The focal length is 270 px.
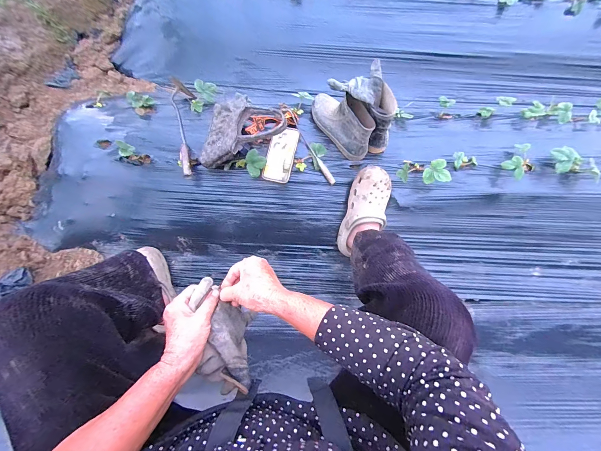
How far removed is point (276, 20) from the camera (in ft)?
3.701

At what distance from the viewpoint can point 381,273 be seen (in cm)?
53.1

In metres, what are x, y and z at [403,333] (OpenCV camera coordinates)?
(0.127, 0.134, 0.336)

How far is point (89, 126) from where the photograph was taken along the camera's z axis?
77.1 cm

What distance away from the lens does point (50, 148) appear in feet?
2.511

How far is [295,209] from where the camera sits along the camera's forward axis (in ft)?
2.591

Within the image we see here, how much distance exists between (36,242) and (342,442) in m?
0.965

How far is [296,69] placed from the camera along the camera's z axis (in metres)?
1.213

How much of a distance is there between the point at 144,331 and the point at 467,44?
1.563 meters

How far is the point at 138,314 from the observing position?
0.500 meters

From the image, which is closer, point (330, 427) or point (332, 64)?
point (330, 427)

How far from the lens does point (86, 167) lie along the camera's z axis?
0.776 metres

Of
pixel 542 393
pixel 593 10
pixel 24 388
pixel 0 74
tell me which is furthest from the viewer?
pixel 593 10

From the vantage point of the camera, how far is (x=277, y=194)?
0.781 m

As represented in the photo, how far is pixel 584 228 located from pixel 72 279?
4.264 ft

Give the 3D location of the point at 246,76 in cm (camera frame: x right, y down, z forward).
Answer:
(-23.3, -63.9, 117.1)

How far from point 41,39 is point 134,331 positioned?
1.227m

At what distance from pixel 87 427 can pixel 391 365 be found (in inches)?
14.78

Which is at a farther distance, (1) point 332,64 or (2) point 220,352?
(1) point 332,64

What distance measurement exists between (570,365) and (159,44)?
5.456 feet

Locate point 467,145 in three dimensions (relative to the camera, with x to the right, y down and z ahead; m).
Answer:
(0.489, -0.232, 0.797)

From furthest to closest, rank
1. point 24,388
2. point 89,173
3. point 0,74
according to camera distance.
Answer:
1. point 0,74
2. point 89,173
3. point 24,388
